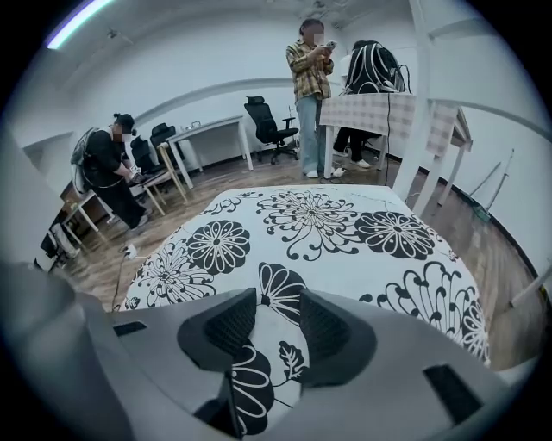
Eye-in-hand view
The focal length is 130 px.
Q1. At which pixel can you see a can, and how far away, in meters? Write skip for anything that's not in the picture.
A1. skip

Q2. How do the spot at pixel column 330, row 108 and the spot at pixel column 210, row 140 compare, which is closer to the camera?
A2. spot at pixel column 330, row 108

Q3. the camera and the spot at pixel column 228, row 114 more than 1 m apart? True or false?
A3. True.

